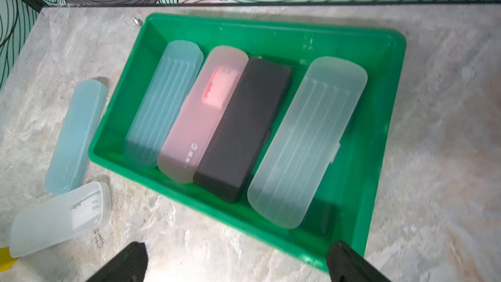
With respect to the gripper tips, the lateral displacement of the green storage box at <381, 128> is 14.7 cm to the right.
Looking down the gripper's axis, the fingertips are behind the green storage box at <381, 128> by 11.6 cm.
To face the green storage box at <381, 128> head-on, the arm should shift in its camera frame up.
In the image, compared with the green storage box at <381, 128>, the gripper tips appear lower.
